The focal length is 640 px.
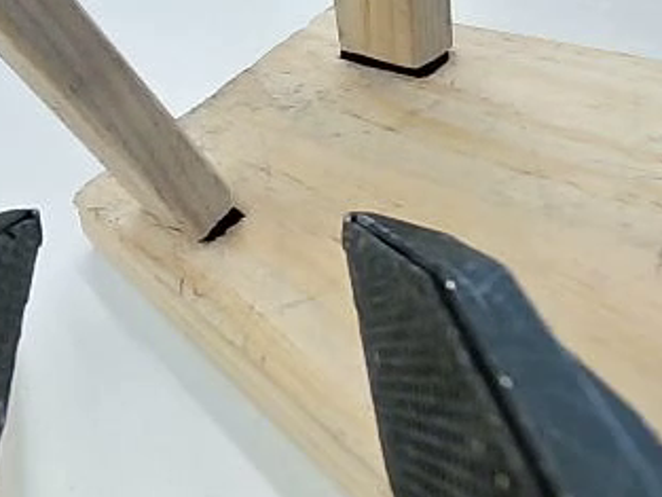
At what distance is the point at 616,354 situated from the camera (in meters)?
0.134

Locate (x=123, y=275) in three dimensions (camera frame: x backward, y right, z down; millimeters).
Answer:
(-214, -71, 10)

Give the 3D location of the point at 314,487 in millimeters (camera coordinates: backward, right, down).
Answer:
(-156, -5, 55)

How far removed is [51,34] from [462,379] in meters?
0.112

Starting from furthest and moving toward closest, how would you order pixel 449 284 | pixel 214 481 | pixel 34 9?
pixel 214 481 > pixel 34 9 > pixel 449 284

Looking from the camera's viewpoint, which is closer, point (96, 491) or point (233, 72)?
point (96, 491)

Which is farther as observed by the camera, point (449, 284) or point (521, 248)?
point (521, 248)

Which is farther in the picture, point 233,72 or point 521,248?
point 233,72

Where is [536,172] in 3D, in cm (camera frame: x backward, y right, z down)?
(-17.1, 5.0, -1.9)

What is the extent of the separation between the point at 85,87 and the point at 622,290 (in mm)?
122

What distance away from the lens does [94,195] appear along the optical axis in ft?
0.689

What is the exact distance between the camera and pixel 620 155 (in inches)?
6.64

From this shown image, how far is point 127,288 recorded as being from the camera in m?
0.214

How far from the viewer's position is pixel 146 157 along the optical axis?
0.156 meters

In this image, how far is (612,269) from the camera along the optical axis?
147 millimetres

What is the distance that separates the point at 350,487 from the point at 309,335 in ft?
0.108

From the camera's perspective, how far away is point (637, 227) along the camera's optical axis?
153 mm

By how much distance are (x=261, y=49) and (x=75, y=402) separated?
0.193m

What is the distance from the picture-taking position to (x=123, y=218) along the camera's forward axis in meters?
0.196

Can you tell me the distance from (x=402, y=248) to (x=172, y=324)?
0.130m

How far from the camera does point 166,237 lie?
0.606 feet

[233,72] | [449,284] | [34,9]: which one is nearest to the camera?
[449,284]

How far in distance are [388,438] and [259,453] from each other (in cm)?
8.3
